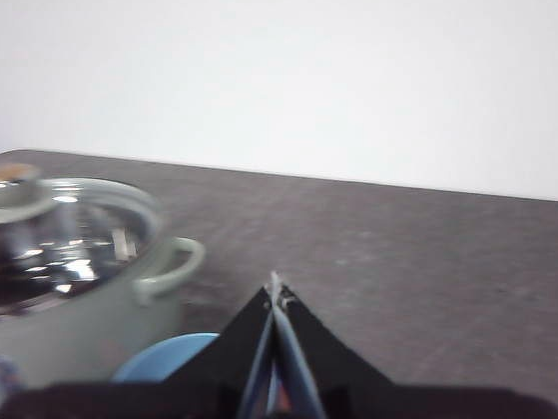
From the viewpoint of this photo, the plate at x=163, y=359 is 36.8 centimeters away.
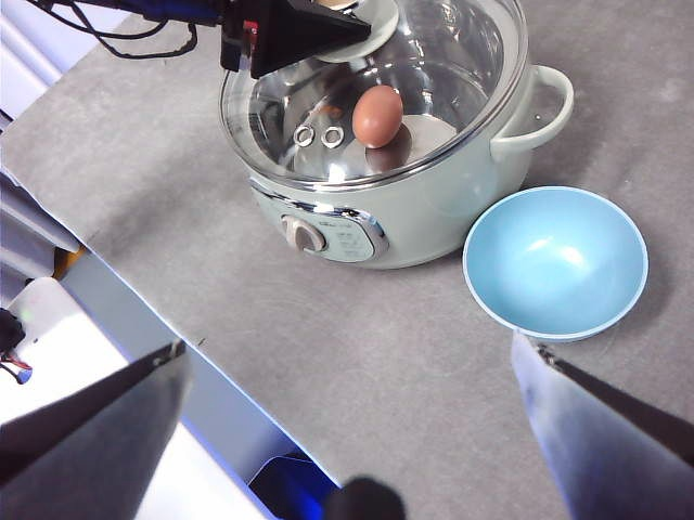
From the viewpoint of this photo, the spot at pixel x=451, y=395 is 36.9 centimeters away.
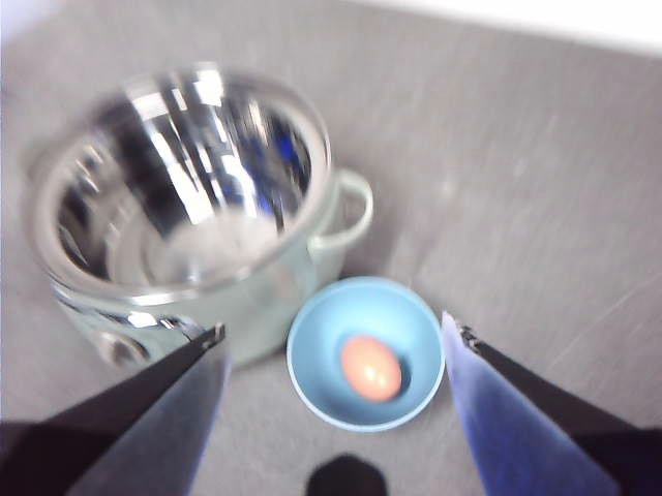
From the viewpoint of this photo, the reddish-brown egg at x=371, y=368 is 36.3 centimeters away.
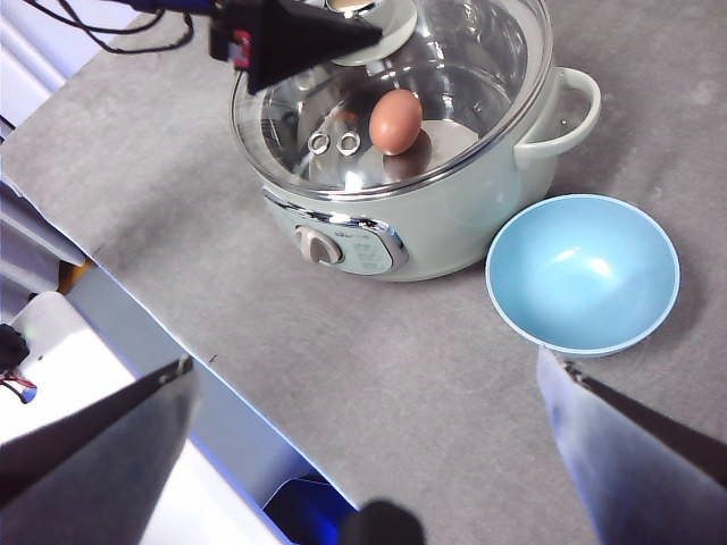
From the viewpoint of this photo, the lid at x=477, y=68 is 43.3 centimeters away.
